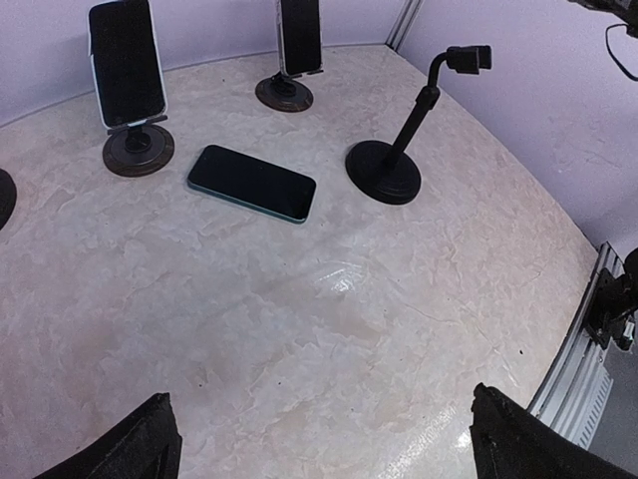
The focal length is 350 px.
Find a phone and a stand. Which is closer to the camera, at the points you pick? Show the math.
Phone: pixel (224, 174), depth ≈ 39.8 cm
Stand: pixel (282, 94), depth ≈ 51.8 cm
Comparison: 39.8 < 51.8
Closer: phone
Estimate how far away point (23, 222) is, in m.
0.294
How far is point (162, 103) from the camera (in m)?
0.334
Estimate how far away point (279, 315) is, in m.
0.332
